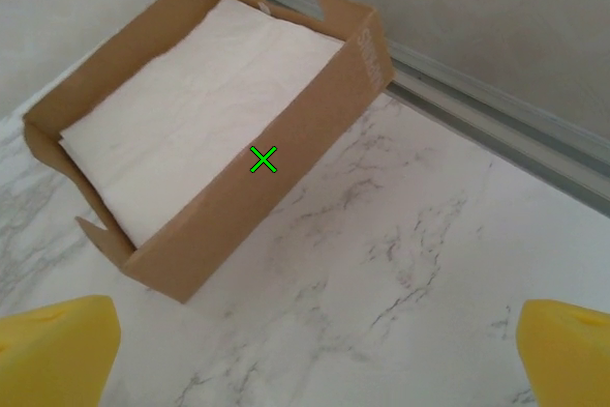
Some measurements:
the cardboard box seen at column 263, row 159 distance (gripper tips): 14 centimeters
